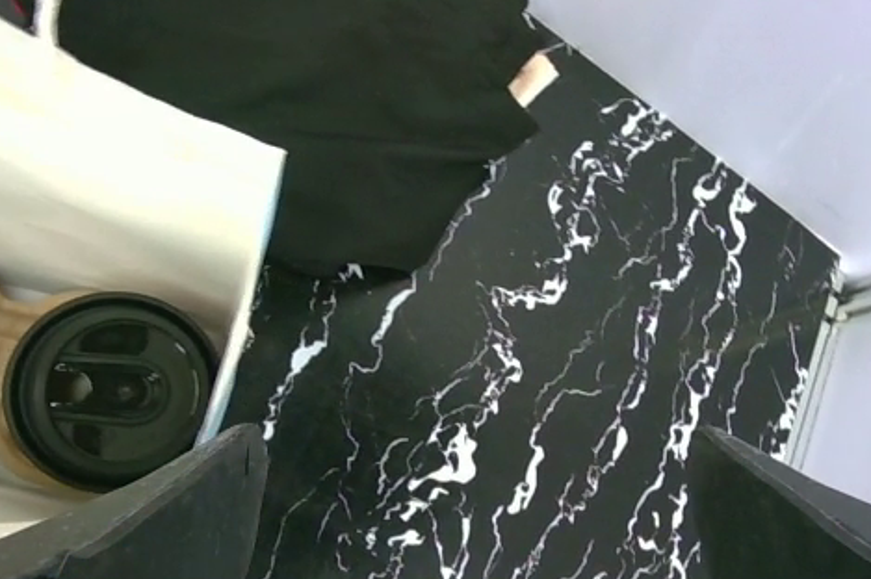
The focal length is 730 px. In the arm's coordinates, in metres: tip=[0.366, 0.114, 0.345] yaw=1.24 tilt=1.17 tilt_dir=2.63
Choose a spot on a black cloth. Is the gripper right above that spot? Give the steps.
Black cloth: pixel (309, 62)
Where the gripper would land: (269, 508)
Gap right in the picture ≈ -0.004 m
Gap up in the picture ≈ 0.267 m
Picture right, in the arm's axes = (cos(yaw), sin(yaw)) = (cos(1.24), sin(1.24)) = (0.325, 0.946)
Picture up, in the arm's axes = (-sin(yaw), cos(yaw)) = (-0.946, 0.325)
Move = gap right × picture right + gap up × picture up = -0.004 × (0.325, 0.946) + 0.267 × (-0.946, 0.325) = (-0.254, 0.083) m
Goal = tip + move = (0.366, 0.114) + (-0.254, 0.083) = (0.112, 0.197) m
Length of the move = √((-0.254)² + 0.083²) = 0.267 m
Lined up (within 0.02 m)? 0.267 ≥ 0.02, so no
